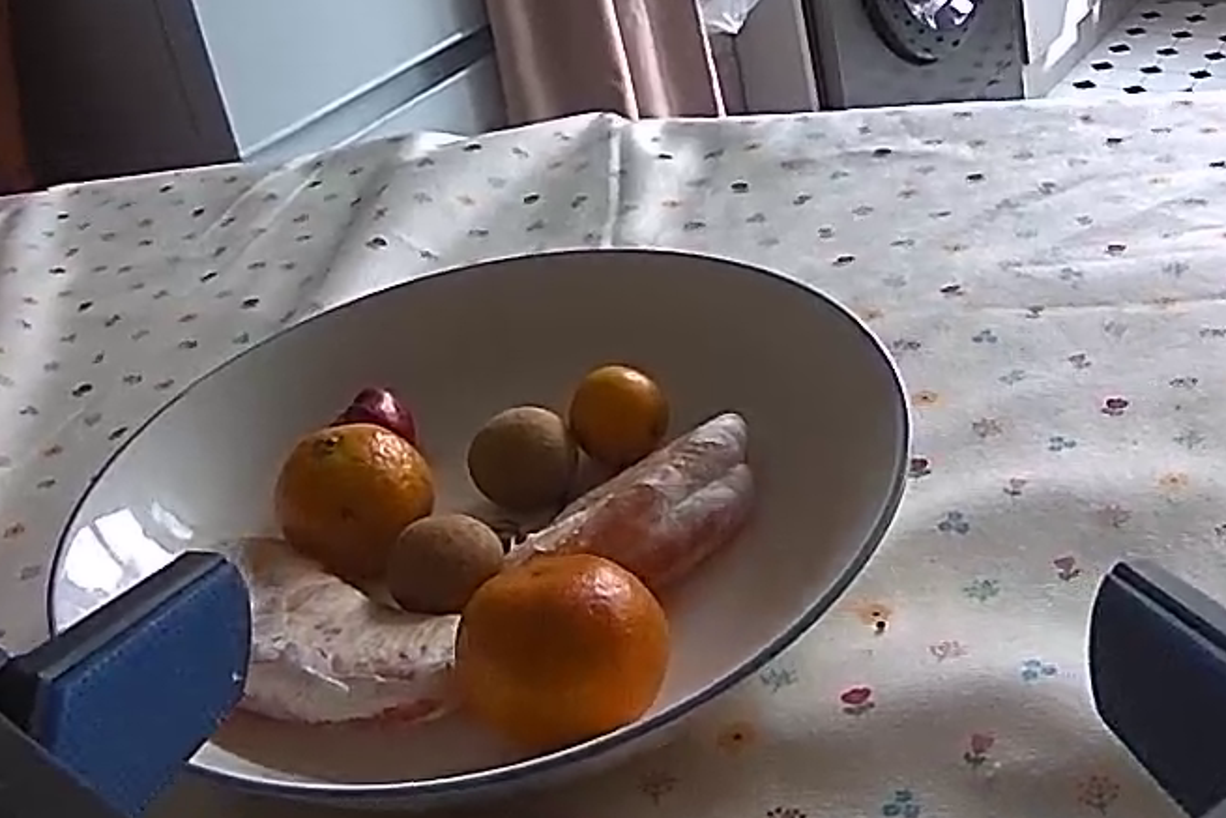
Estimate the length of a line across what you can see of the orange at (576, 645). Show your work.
True span ≈ 4.2 cm
Edges: (456, 668), (666, 629)
Span in the image = √((666 − 456)² + (668 − 629)²) = 214 px
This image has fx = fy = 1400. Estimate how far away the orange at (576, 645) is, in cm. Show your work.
Depth = focal length × true span ÷ span in the image = 1400 × 4.2 ÷ 214 = 27.5 cm
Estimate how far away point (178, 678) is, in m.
0.113
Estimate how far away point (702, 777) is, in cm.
26.6
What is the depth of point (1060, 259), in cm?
42.5
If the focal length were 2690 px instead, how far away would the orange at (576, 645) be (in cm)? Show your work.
Depth = focal length × true span ÷ span in the image = 2690 × 4.2 ÷ 214 = 52.8 cm
